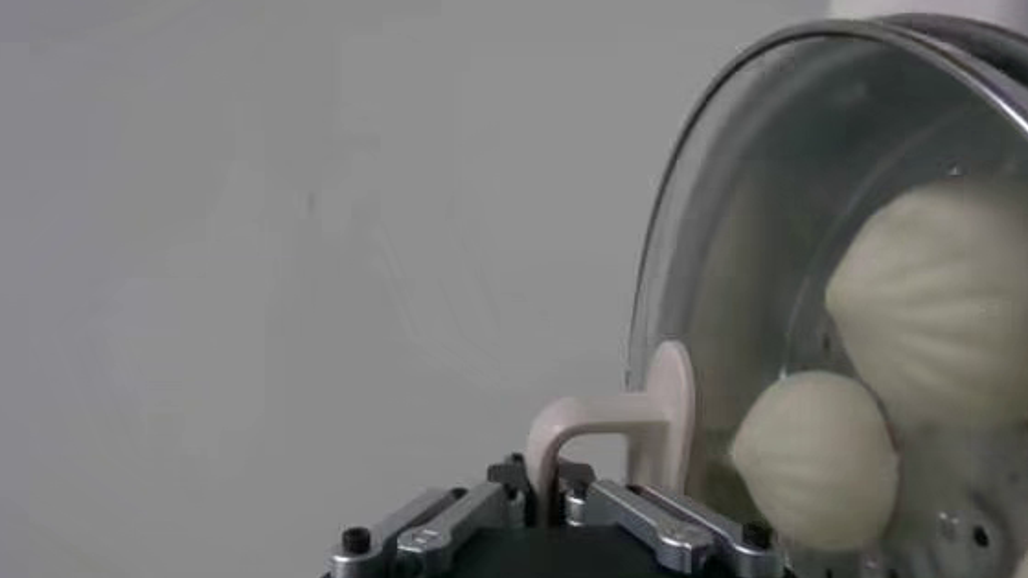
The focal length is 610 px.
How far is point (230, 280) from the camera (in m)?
0.487
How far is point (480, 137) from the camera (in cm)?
47.7
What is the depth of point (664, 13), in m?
0.469
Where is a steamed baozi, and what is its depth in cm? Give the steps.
Position in the image: (813, 455)
Opposite edges: (753, 497), (886, 430)
Size in pixels = sqrt((886 - 753)^2 + (497 - 430)^2) = 149 px
Real size ≈ 6.0 cm
Distance = focal length * real size / size in pixels = 610 * 6.0 / 149 = 24.6 cm
